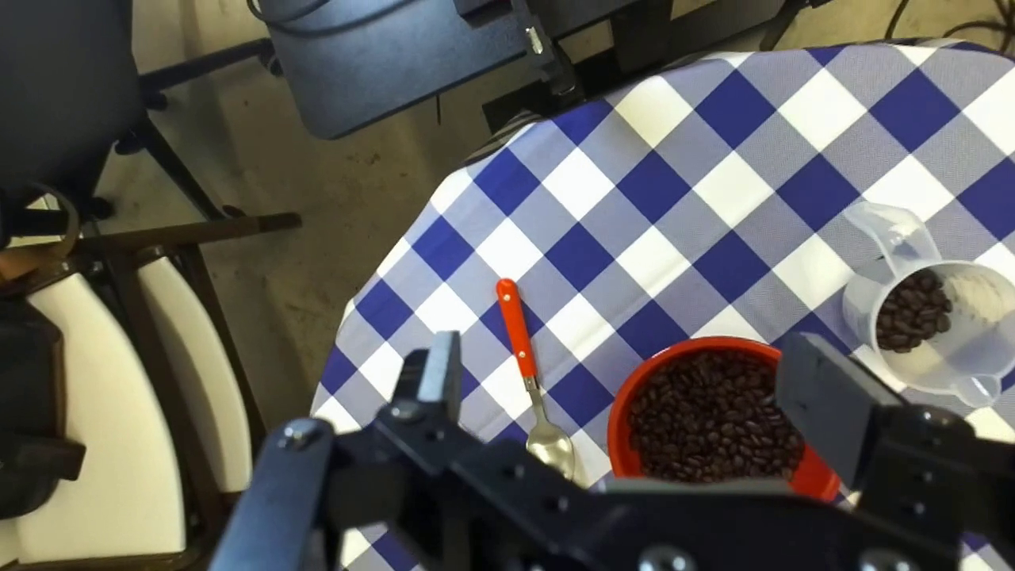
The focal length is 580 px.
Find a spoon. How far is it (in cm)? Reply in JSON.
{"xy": [548, 442], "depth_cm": 50.0}
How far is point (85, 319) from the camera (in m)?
0.80
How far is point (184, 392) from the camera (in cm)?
98.2
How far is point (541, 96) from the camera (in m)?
1.12
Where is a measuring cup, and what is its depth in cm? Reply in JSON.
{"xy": [956, 365], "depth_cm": 38.4}
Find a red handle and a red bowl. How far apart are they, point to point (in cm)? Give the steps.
Red handle: at (509, 298), depth: about 48.5 cm
Red bowl: at (815, 480), depth: about 42.5 cm
Offset in the image plane: about 25.9 cm
Depth offset = 48.5 - 42.5 = 6.0 cm
Total distance = sqrt(offset in the image plane^2 + depth offset^2) = sqrt(25.9^2 + 6.0^2) = 26.6 cm
